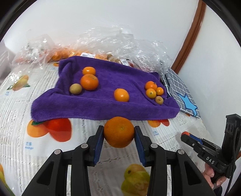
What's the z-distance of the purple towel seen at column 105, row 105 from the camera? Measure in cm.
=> 15.4cm
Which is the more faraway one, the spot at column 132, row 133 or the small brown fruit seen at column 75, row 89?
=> the small brown fruit seen at column 75, row 89
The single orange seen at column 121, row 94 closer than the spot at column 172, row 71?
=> yes
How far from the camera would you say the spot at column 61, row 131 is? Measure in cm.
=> 12.1cm
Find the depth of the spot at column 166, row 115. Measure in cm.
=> 22.7cm
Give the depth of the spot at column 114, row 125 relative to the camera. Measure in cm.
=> 10.8cm
